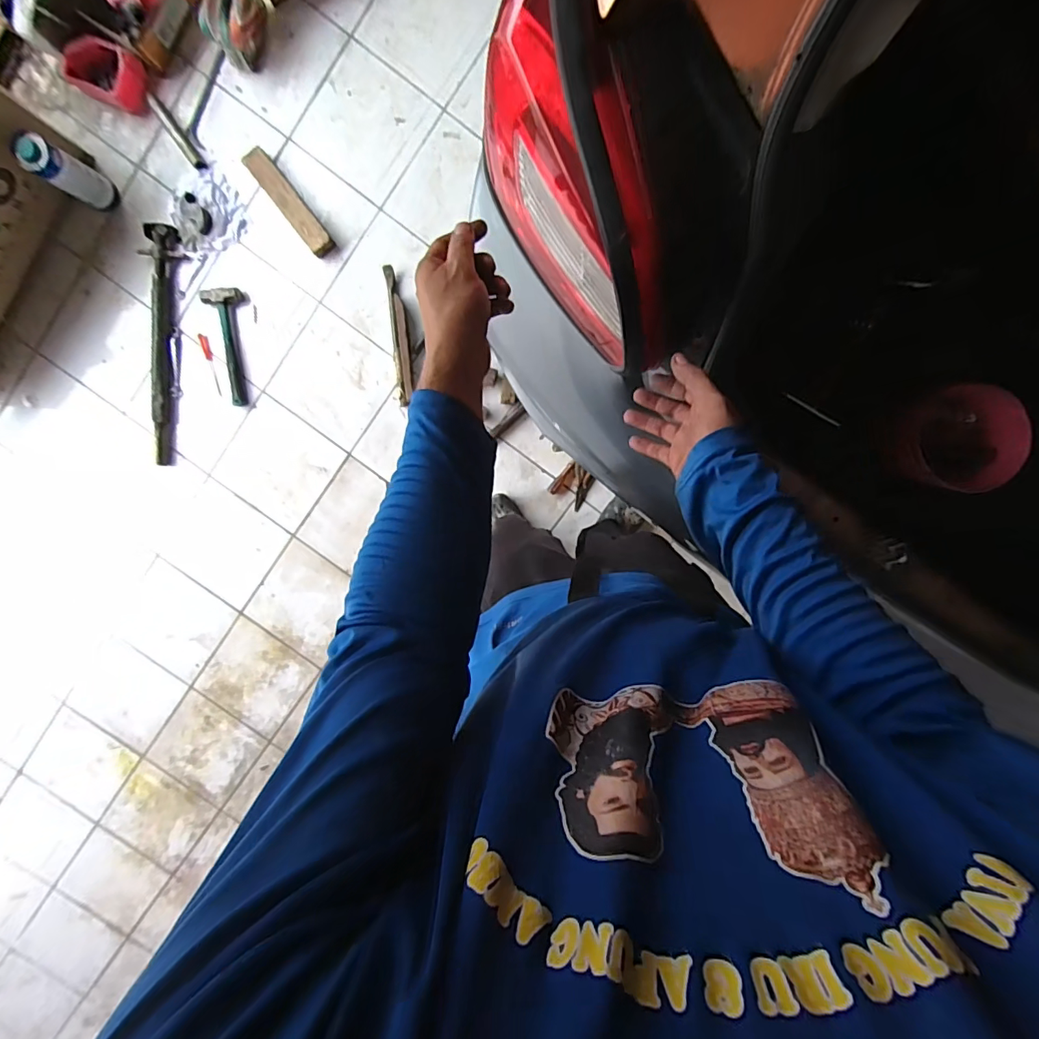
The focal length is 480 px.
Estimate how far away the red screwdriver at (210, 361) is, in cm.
145.2
